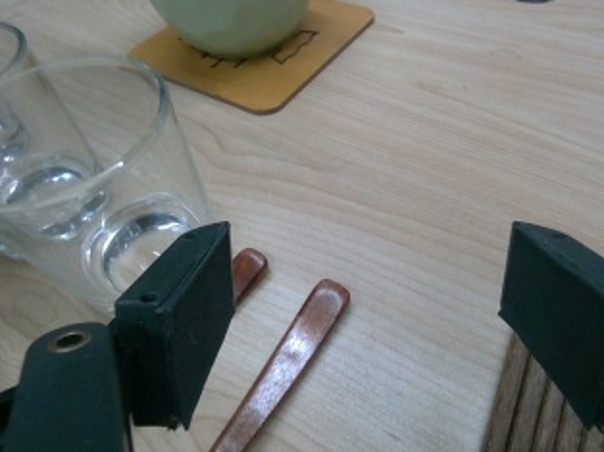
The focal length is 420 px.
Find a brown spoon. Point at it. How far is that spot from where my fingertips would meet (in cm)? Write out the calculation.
Where the fingertips would meet: pixel (366, 245), depth ≈ 11.2 cm
Brown spoon: pixel (327, 302), depth ≈ 17.2 cm
Forward = object depth - fingertip depth = 17.2 - 11.2 = 6.0 cm
Right of the fingertips ≈ -1.1 cm
Down from the fingertips ≈ 2.7 cm
Straight-line distance = √(forward² + right² + down²) = √(6.0² + (-1.1)² + 2.7²) = 6.7 cm
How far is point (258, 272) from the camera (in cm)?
18.4
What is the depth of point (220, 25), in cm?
25.1
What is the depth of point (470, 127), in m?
0.239
